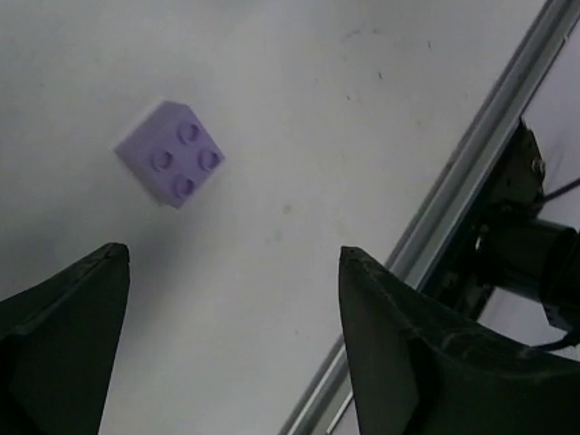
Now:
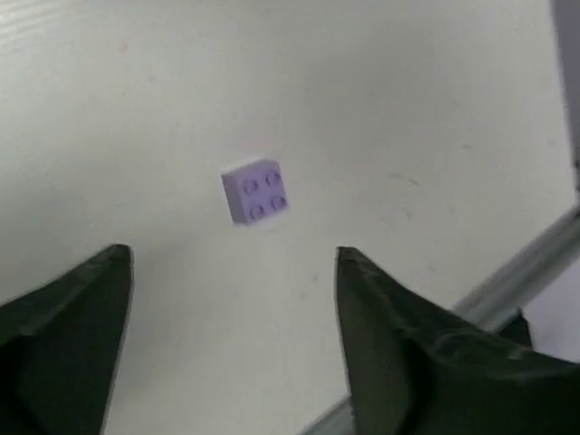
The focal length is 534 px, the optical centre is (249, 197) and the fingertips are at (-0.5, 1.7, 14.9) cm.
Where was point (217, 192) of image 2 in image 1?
[116, 174]
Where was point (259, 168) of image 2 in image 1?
[164, 124]
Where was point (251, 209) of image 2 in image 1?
[173, 185]
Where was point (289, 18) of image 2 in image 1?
out of view
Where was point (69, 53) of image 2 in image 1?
out of view
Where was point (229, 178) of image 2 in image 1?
[127, 152]
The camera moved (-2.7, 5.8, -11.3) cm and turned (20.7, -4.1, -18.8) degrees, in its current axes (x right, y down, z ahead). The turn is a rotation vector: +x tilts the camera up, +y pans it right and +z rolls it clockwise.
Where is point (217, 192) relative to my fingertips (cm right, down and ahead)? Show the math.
Match in image 1: (116, 174)
Lens distortion: small
Corrected for the turn = (116, 174) rotated by (-20.7, 4.1, 18.8) degrees = (134, 331)
Parallax in y = 331 − 192 = 139 px
Pixels from centre = 331 − 197 = 134 px
Depth = (focal length × move down − pixels from centre × move ahead) / parallax = (534 × 5.8 − 134 × (-11.3)) / 139 = (3097.2 − (-1514.2)) / 139 = 4611.4 / 139 = 33.2 cm
Right of the camera = (x − centre x) × depth / focal length = (217 − 249) × 33.2 / 534 = -2.0 cm
Down from the camera = (y − centre y) × depth / focal length = (192 − 197) × 33.2 / 534 = -0.3 cm
Offset = (right, down, depth) − fingertips = (-2.0, -0.3, 33.2) − (-0.5, 1.7, 14.9) = (-1.5, -2.0, 18.3) cm
Between the fingers? no
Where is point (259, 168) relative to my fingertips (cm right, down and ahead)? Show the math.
Match in image 1: (164, 124)
Lens distortion: small
Corrected for the turn = (164, 124) rotated by (-20.7, 4.1, 18.8) degrees = (198, 298)
Parallax in y = 298 − 168 = 130 px
Pixels from centre = 298 − 197 = 101 px
Depth = (focal length × move down − pixels from centre × move ahead) / parallax = (534 × 5.8 − 101 × (-11.3)) / 130 = (3097.2 − (-1141.3)) / 130 = 4238.5 / 130 = 32.6 cm
Right of the camera = (x − centre x) × depth / focal length = (259 − 249) × 32.6 / 534 = 0.6 cm
Down from the camera = (y − centre y) × depth / focal length = (168 − 197) × 32.6 / 534 = -1.8 cm
Offset = (right, down, depth) − fingertips = (0.6, -1.8, 32.6) − (-0.5, 1.7, 14.9) = (1.1, -3.5, 17.7) cm
Between the fingers? no
